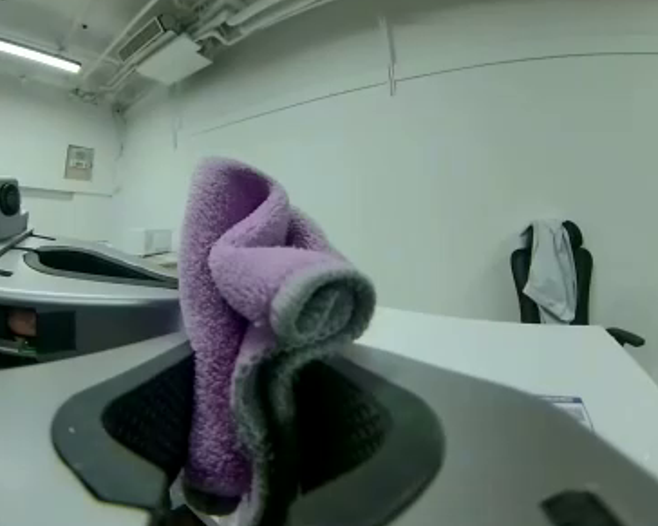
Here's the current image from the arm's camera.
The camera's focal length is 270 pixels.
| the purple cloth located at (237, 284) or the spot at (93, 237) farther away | The spot at (93, 237). |
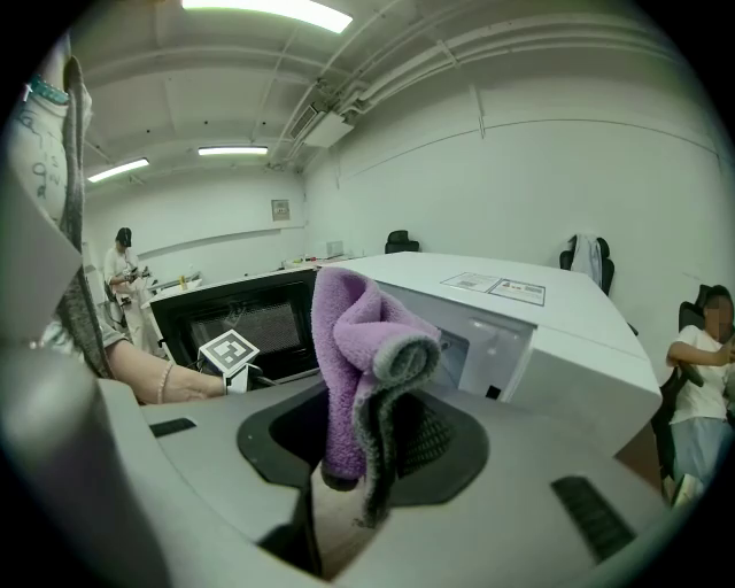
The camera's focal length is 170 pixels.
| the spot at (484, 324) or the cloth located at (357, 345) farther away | The spot at (484, 324). |
